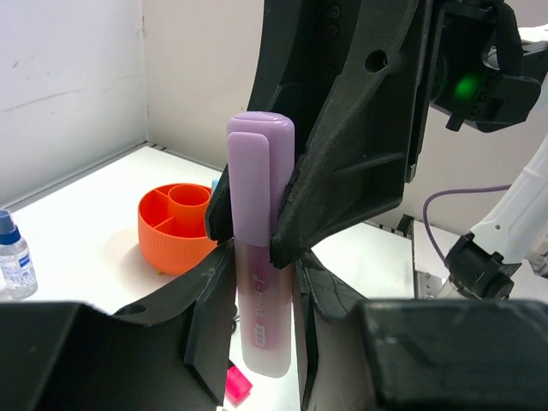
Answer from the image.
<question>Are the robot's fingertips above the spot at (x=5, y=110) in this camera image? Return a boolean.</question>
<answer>False.</answer>
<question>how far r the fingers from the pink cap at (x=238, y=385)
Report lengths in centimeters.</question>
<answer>My estimate: 31.1 centimeters.</answer>
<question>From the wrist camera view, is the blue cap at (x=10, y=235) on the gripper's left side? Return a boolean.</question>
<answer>True</answer>
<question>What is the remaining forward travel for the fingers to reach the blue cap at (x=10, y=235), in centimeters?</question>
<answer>Around 14.1 centimeters to go.</answer>
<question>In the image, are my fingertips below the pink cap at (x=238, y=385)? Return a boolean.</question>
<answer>False.</answer>
